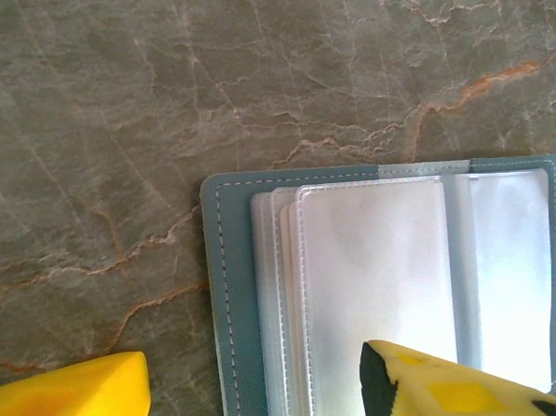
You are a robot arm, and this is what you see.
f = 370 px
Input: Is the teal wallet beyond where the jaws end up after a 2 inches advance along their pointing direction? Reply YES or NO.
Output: NO
